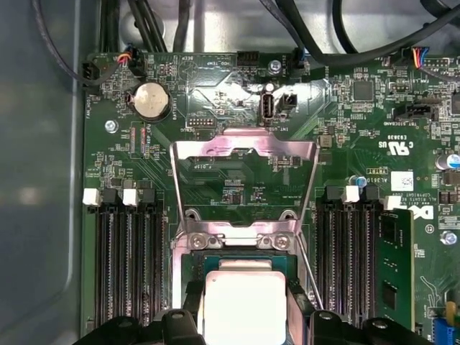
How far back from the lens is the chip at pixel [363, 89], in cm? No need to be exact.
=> 17 centimetres.
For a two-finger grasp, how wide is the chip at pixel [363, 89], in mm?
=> 12 millimetres.
